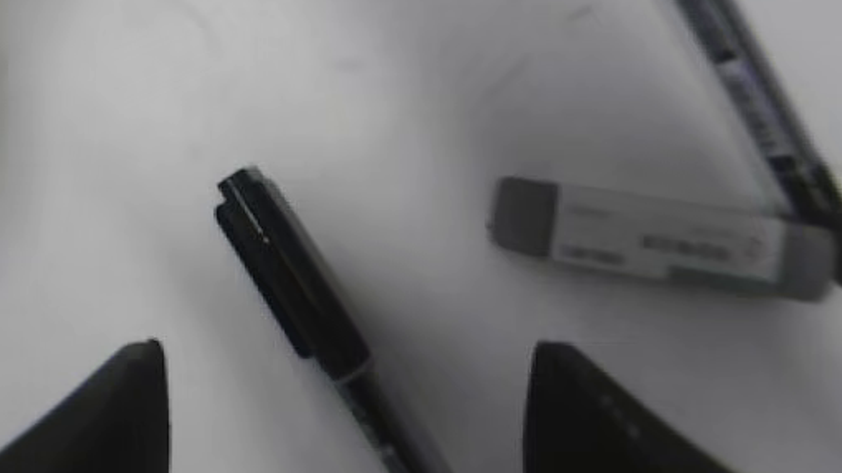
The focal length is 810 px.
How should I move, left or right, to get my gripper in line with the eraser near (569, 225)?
Right.

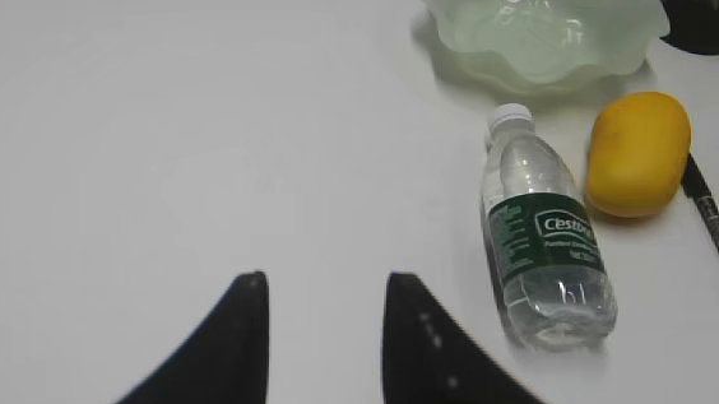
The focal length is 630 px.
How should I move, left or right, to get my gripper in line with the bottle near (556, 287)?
Right.

